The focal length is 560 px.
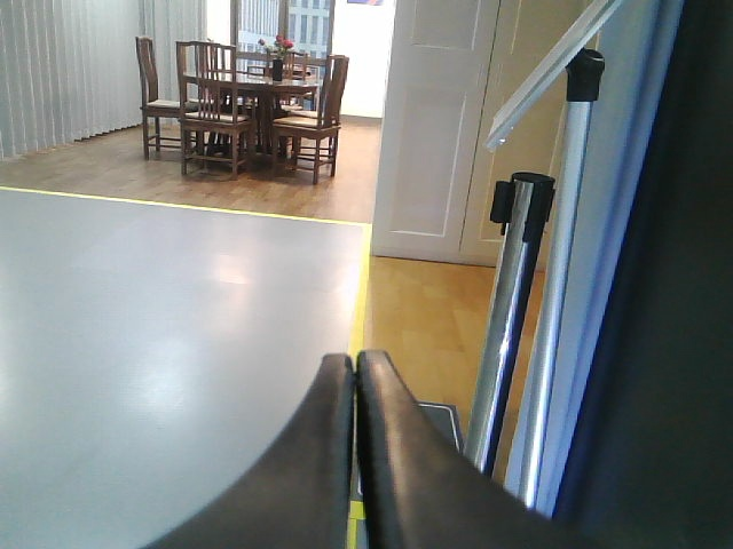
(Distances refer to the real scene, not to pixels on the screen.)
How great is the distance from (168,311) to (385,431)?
2.267 meters

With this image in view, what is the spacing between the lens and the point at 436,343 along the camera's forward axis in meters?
2.169

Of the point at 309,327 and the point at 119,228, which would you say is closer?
the point at 309,327

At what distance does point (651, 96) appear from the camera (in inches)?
32.17

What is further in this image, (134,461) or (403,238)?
(403,238)

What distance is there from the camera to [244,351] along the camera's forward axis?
1.989m

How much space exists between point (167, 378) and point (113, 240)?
1365mm

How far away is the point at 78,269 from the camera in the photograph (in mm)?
2558

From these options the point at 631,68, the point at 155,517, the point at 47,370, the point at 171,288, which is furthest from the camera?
the point at 171,288

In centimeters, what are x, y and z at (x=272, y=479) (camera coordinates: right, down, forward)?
(-1.0, 2.9, 7.3)

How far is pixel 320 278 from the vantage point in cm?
269.6

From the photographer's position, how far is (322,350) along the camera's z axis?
2079 millimetres

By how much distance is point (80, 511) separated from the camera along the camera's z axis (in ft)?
4.267

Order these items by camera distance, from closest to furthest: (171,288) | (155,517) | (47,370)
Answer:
(155,517) < (47,370) < (171,288)

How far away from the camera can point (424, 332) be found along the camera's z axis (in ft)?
7.425

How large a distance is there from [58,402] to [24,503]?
14.86 inches

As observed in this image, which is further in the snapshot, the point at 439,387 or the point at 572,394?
the point at 439,387

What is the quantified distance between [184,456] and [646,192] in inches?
48.83

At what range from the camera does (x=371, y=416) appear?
8.9 centimetres

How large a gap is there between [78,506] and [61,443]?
0.785 ft

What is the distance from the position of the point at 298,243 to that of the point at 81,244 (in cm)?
108.8

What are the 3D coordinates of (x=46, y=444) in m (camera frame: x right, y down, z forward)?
(-0.786, 0.493, 1.487)

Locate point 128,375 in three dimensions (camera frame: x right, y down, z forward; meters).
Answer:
(-0.694, 0.383, 1.797)
